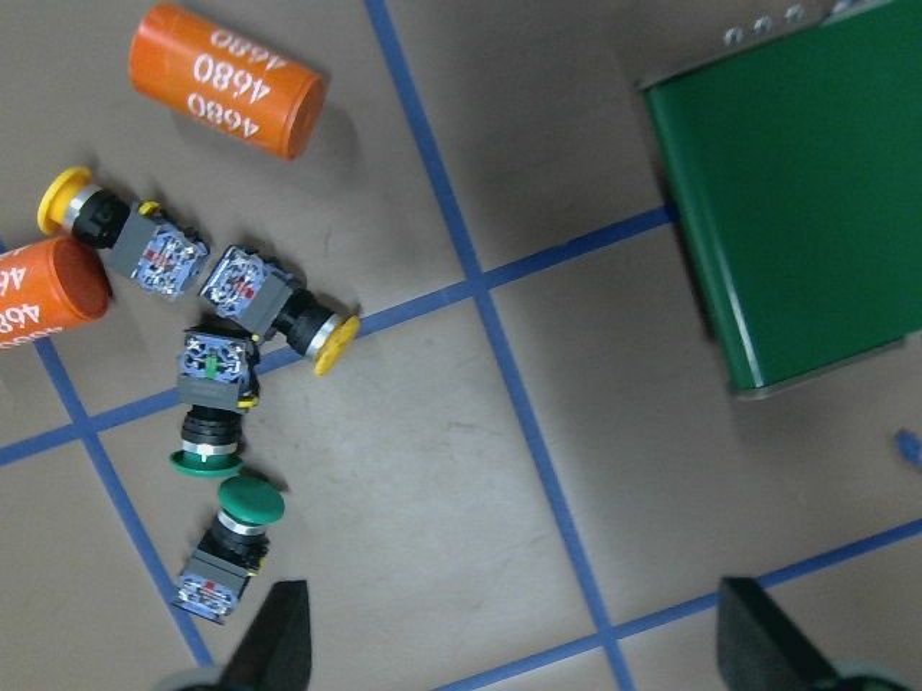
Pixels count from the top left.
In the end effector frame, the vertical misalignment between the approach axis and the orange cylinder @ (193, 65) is 171 millimeters up.
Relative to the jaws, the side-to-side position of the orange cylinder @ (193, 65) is 137 millimeters to the left.
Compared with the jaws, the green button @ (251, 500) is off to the left.
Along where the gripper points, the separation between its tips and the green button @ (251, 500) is 204 millimeters.
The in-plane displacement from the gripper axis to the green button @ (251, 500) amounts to 130 millimeters to the left and 48 millimeters down.
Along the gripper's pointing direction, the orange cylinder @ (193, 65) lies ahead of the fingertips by 163 millimeters.
